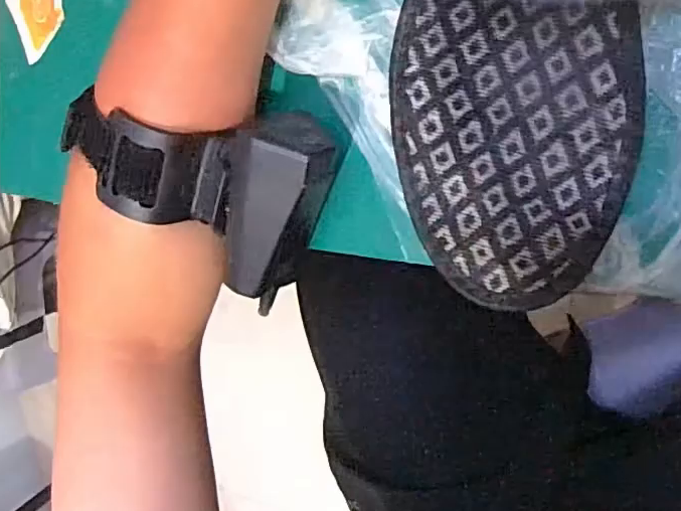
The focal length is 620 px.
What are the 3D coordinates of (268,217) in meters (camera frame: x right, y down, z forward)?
(-0.026, -0.013, 0.220)

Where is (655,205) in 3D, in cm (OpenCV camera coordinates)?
(10.8, -1.6, 19.3)

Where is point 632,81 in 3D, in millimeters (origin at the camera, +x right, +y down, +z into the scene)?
(94, -57, 180)

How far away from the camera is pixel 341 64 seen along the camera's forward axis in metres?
0.229

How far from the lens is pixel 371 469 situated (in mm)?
465

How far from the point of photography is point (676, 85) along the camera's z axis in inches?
6.99

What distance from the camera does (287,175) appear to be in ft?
0.686

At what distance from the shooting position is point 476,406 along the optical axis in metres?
0.440

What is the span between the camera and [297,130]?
0.218m

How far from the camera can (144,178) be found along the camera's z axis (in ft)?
0.702

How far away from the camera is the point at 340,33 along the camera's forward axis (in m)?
0.226

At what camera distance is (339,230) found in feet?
0.822
